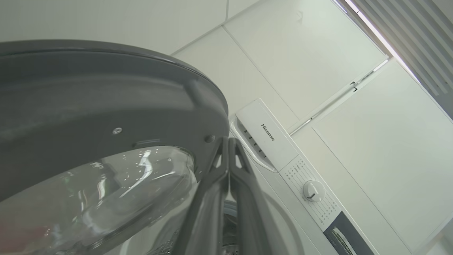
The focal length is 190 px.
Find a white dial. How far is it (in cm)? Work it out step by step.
Location: (314, 191)
Edges: (302, 190), (325, 190)
Size in the image = 325 - 302 = 23 px
True size: about 5.3 cm
Distance = focal length * true size / size in the image = 190 * 5.3 / 23 = 43.8 cm
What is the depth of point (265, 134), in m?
0.454
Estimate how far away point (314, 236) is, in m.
0.428
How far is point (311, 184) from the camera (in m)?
0.434
